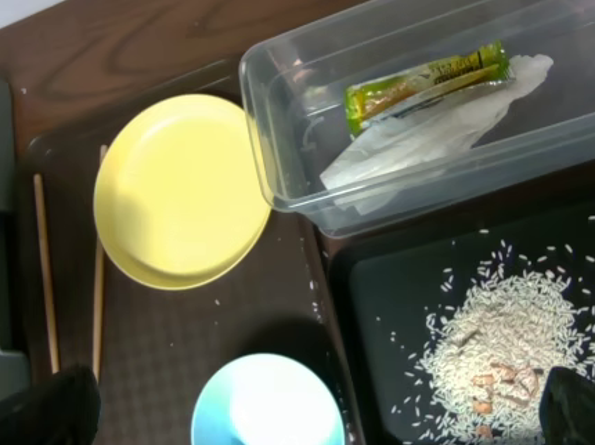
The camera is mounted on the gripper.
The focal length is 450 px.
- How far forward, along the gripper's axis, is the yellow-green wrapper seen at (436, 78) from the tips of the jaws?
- about 315 millimeters
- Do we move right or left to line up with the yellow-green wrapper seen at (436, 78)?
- right
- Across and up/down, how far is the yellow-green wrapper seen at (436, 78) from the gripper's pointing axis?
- right by 97 millimeters, up by 41 millimeters
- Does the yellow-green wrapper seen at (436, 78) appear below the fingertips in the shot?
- no
